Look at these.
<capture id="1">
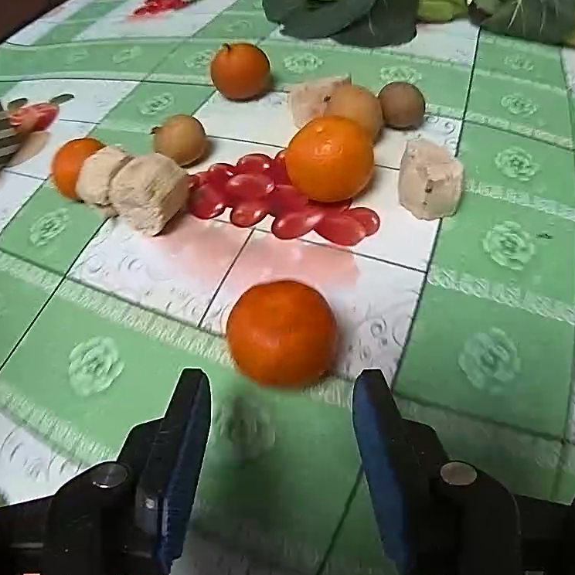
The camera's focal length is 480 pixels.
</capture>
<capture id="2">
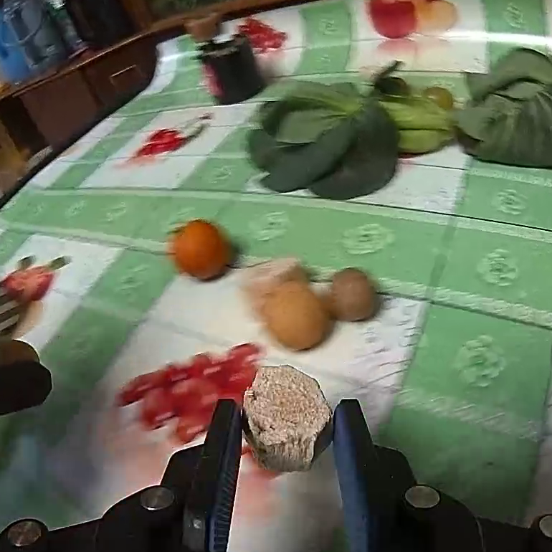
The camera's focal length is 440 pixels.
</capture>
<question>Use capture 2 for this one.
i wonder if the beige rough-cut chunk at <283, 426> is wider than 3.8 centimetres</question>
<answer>no</answer>
